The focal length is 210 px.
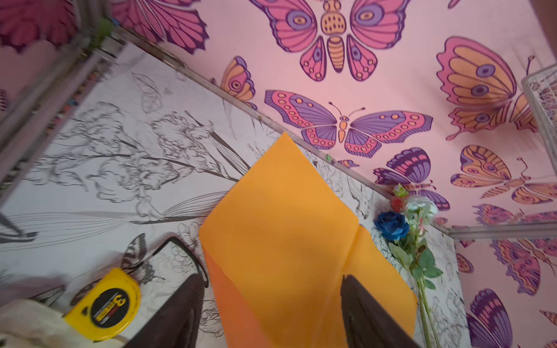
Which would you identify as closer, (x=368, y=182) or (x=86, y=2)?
(x=86, y=2)

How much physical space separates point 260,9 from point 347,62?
154 millimetres

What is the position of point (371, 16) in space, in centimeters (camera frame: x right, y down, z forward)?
(12.5, -19.9, 27.9)

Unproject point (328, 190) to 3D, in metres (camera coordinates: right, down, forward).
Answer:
(0.115, 0.035, 0.494)

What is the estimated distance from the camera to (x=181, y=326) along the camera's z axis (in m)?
0.07

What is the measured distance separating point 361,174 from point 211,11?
51.4 centimetres

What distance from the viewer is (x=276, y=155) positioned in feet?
1.43

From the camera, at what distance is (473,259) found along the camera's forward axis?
78.4cm

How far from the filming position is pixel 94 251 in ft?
0.80

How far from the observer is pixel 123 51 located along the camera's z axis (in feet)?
1.04

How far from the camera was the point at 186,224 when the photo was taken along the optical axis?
30.7 centimetres

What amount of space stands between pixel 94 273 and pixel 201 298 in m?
0.24

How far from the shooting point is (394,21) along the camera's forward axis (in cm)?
28.0

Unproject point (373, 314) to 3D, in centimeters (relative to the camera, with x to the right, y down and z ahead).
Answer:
(3.1, 4.3, 7.0)

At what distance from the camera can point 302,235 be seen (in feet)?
1.38

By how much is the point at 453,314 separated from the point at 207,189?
0.82 m

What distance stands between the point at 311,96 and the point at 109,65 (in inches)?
13.25

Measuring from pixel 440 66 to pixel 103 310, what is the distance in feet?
1.74

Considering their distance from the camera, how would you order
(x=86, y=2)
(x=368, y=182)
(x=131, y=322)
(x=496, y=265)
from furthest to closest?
1. (x=496, y=265)
2. (x=368, y=182)
3. (x=86, y=2)
4. (x=131, y=322)

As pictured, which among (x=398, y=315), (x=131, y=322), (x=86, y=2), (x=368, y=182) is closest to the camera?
(x=131, y=322)

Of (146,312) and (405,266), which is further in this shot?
(405,266)

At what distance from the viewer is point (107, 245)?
9.87 inches
